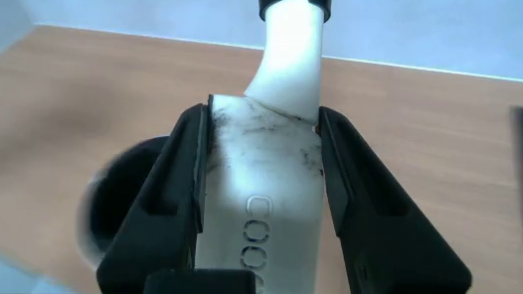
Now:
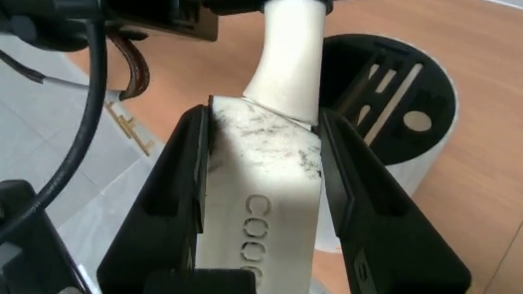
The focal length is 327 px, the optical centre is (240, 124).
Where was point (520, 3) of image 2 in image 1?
[334, 59]
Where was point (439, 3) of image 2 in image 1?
hidden
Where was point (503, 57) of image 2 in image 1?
[332, 105]
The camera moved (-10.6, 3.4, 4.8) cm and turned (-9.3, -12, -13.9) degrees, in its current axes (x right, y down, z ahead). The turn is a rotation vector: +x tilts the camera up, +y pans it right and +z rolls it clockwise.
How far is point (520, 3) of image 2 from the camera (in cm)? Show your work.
Same point in image 1: (334, 59)
Lens distortion: small
Without the rotation = (334, 59) rotated by (9.3, 12, 13.9) degrees = (442, 30)
Disparity in x = 442 - 520 = -78 px
Pixels from centre = 442 - 240 = 202 px
Depth = (focal length * move right - pixels from centre * move ahead) / disparity = (327 * (-10.6) - 202 * 4.8) / (-78) = (-3466.2 - 969.6) / (-78) = -4435.8 / (-78) = 56.9 cm
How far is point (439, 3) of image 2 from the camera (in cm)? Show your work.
Same point in image 1: hidden, so can't triangulate
Depth ≈ 63.8 cm
